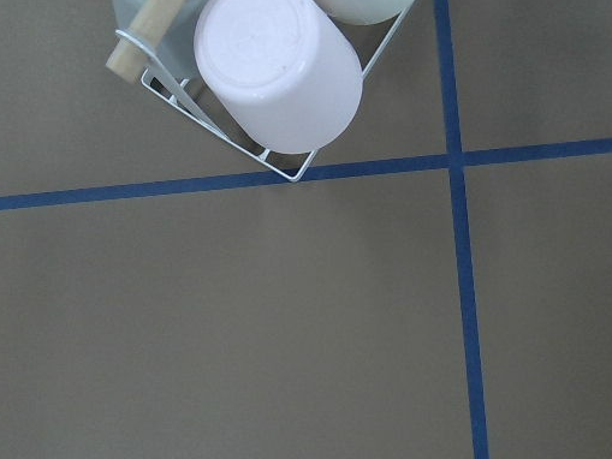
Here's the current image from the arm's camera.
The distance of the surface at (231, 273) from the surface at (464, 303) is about 16.2 cm.
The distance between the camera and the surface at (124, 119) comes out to 40.4 cm.
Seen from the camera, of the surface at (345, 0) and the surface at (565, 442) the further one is the surface at (565, 442).
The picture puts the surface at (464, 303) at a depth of 38.5 cm.
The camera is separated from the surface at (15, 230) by 40.6 cm.
